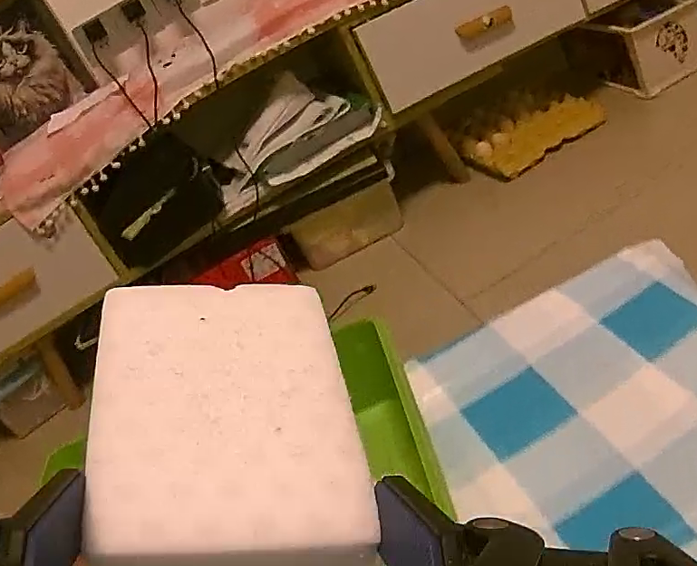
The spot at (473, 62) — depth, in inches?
Close to 45.8 in.
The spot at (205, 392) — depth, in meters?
0.152 m.
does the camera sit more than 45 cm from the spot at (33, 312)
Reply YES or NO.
YES
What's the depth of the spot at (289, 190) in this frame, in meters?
Looks like 1.154 m.
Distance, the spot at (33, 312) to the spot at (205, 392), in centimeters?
106.9 cm or so.
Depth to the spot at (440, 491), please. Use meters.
Close to 0.275 m.
